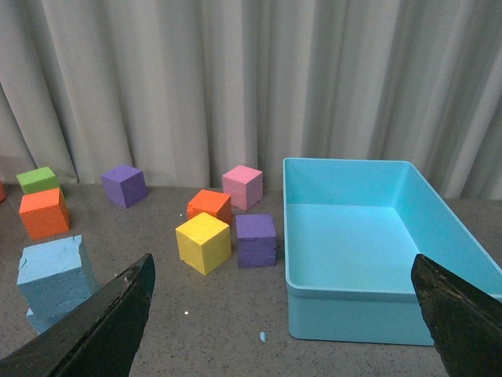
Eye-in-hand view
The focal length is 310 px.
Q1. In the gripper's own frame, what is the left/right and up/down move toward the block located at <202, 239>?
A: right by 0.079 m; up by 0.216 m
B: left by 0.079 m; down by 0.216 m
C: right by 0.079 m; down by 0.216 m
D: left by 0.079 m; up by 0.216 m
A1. B

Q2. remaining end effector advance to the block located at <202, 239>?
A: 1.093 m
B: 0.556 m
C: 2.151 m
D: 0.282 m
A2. D

